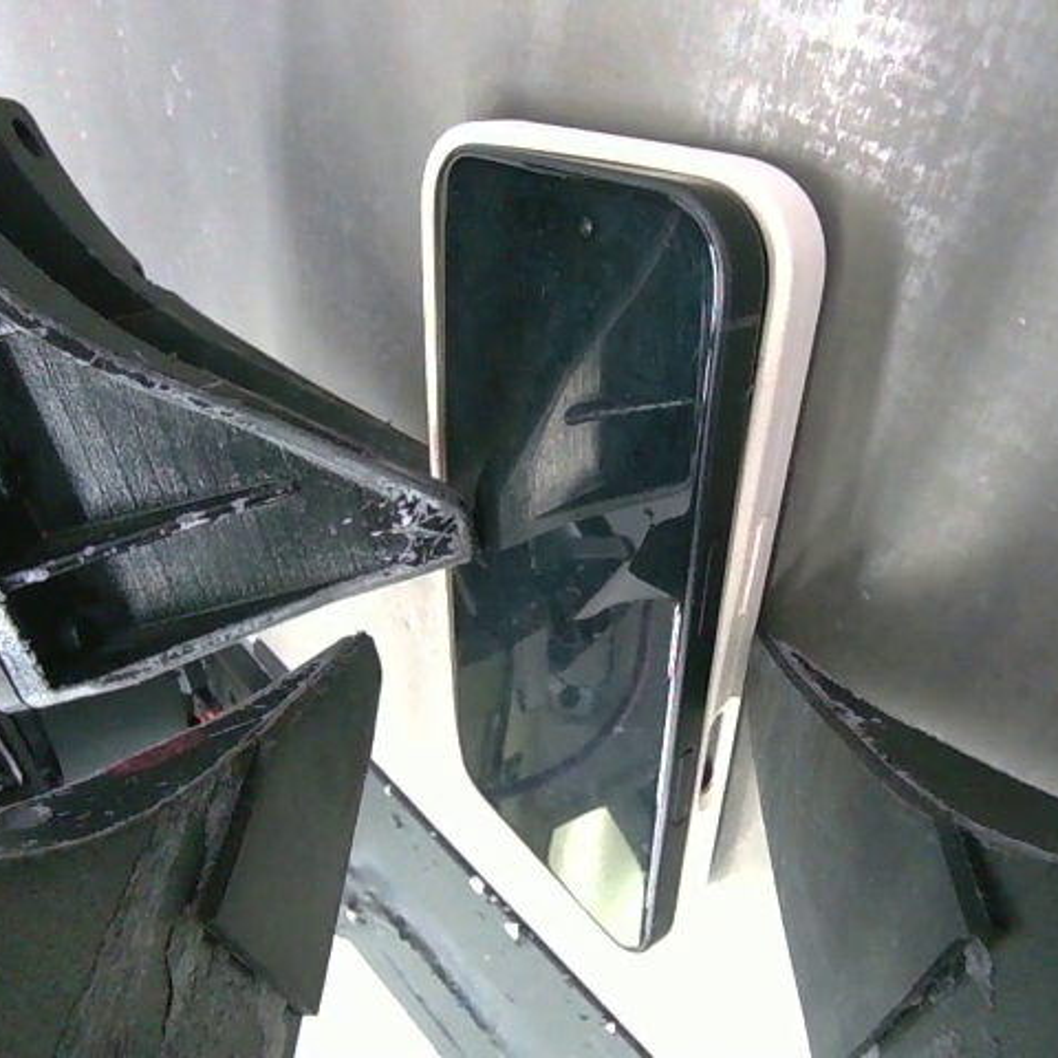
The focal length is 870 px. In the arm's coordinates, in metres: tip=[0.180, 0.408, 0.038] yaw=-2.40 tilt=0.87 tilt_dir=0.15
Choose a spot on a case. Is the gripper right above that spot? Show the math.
Case: pixel (783, 331)
Going straight down, the gripper lands at: (579, 644)
Gap right in the image ≈ 0.030 m
Gap up in the image ≈ 0.058 m
Image right, in the arm's axes = (cos(yaw), sin(yaw)) = (cos(-2.40), sin(-2.40)) = (-0.737, -0.675)
Image up, in the arm's axes = (-sin(yaw), cos(yaw)) = (0.675, -0.737)
Move = gap right * image right + gap up * image up = 0.030 * (-0.737, -0.675) + 0.058 * (0.675, -0.737) = (0.017, -0.063) m
Goal = tip + move = (0.180, 0.408) + (0.017, -0.063) = (0.197, 0.345) m
Length of the move = sqrt(0.017^2 + (-0.063)^2) = 0.065 m
Lined up (within 0.02 m)? 0.065 >= 0.02, so no
